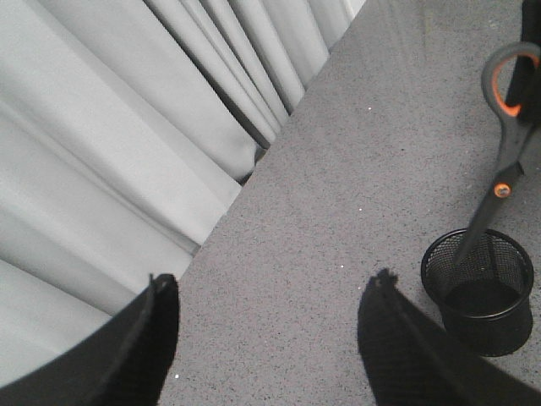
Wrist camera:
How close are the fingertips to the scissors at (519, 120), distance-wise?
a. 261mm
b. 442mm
a.
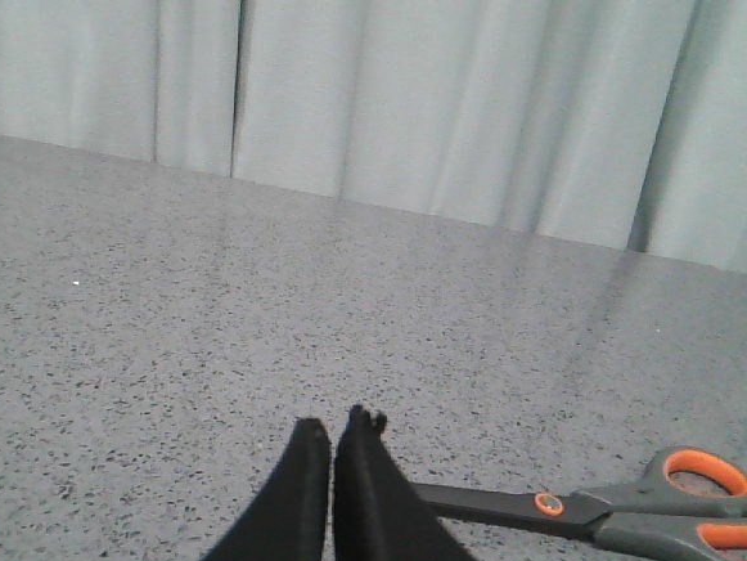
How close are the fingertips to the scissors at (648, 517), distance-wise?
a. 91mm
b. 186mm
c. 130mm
b.
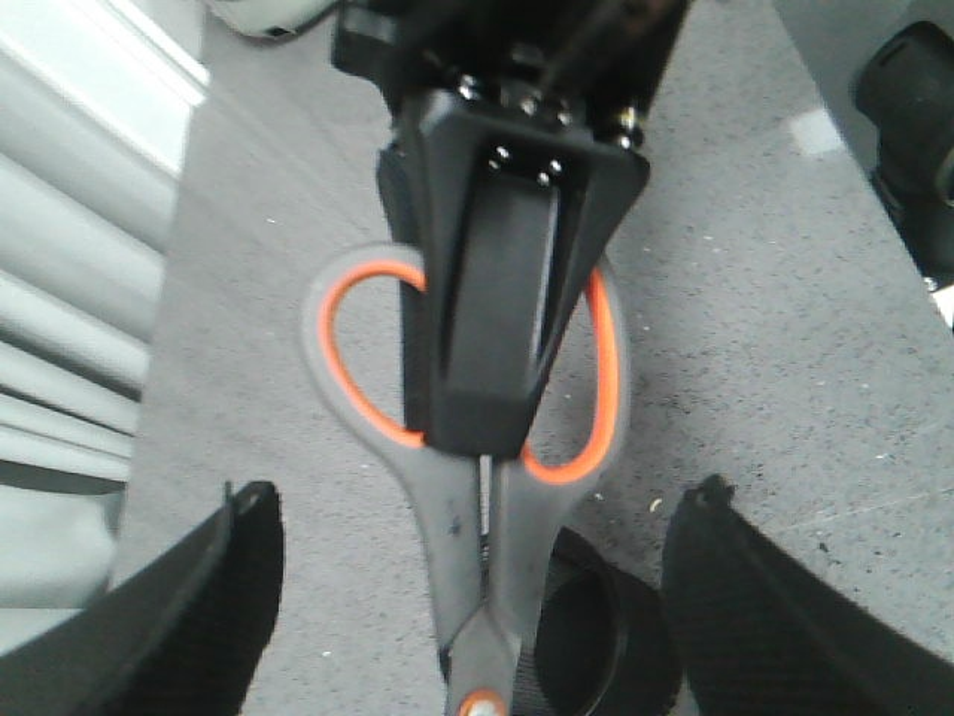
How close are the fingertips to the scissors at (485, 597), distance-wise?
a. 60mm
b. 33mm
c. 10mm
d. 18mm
a.
